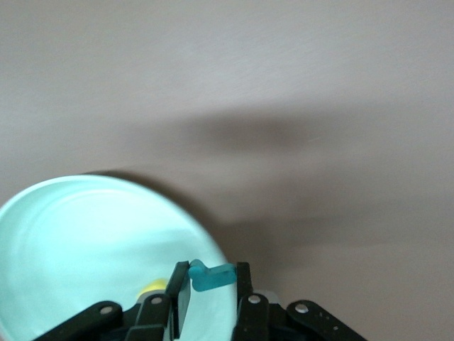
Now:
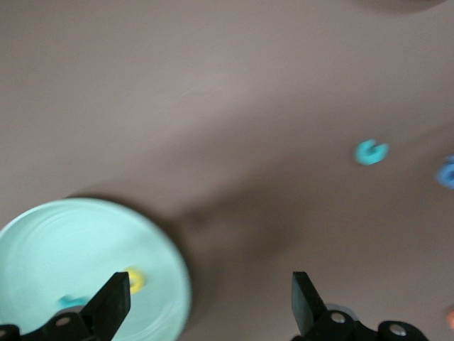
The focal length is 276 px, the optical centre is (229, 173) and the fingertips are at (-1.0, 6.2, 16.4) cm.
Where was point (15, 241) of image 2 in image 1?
[21, 223]
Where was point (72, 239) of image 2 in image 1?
[85, 228]
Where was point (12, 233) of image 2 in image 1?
[18, 211]
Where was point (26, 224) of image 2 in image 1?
[36, 200]
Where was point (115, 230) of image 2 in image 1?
[139, 223]
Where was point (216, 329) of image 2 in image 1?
out of view
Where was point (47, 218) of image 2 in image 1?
[62, 197]
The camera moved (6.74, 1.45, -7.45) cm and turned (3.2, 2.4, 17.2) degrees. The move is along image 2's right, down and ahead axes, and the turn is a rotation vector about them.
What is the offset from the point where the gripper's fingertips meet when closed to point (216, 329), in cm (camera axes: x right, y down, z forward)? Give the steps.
Same point in image 1: out of view, so can't triangulate
Depth ≈ 31.1 cm
Right of the camera = (x - centre x) · depth / focal length = (216 - 229) · 31.1 / 276 = -1.5 cm
Down from the camera = (y - centre y) · depth / focal length = (329 - 173) · 31.1 / 276 = 17.6 cm
Offset = (right, down, depth) - fingertips = (-1.5, 17.6, 31.1) - (-1.0, 6.2, 16.4) = (-0.5, 11.4, 14.7) cm
Between the fingers? no
